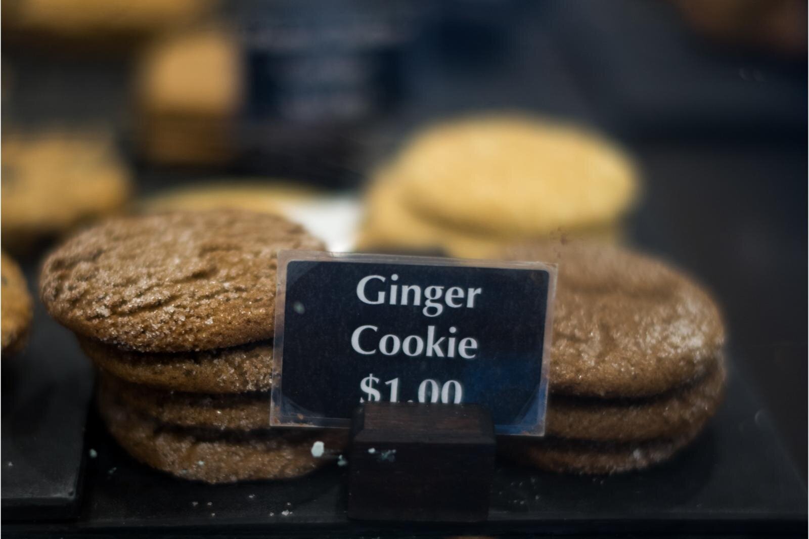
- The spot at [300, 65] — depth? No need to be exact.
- about 60 cm
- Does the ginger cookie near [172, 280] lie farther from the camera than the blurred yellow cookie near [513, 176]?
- nope
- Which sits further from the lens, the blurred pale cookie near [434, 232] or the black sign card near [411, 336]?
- the blurred pale cookie
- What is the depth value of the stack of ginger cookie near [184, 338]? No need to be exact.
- about 36 cm
